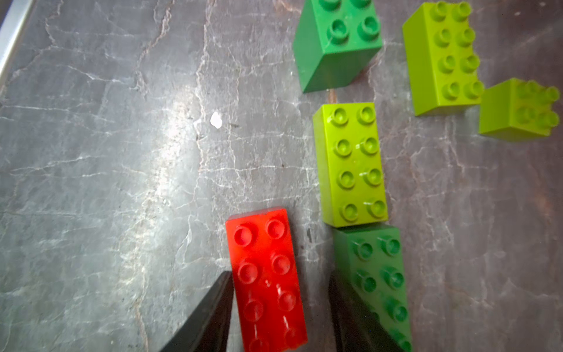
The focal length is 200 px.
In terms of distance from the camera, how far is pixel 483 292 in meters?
0.136

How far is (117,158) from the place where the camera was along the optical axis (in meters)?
0.111

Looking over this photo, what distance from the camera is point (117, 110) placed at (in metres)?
0.113

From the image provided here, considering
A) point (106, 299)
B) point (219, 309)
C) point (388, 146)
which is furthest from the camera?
point (388, 146)

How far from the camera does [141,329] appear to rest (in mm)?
106

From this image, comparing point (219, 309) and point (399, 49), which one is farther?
point (399, 49)

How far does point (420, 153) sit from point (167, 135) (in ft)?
0.544

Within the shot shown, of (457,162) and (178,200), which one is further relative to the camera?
(457,162)

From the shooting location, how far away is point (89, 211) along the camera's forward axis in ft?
0.352

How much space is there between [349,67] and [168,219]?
0.130 metres

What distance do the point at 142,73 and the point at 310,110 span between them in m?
0.104

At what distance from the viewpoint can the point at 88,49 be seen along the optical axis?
4.47 inches

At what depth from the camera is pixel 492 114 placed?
139 mm

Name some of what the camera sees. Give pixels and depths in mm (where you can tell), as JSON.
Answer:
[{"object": "red brick", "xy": [266, 280], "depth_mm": 100}, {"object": "lime brick", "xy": [350, 165], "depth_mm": 110}, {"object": "lime square", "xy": [518, 109]}, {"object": "dark green brick", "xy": [377, 274], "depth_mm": 107}]

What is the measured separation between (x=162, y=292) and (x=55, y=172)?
3.30 inches

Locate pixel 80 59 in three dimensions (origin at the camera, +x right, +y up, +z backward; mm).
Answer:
(-114, 60, -113)

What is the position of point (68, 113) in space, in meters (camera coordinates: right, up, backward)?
(-0.117, 0.031, -0.110)

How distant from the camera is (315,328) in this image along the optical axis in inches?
4.70
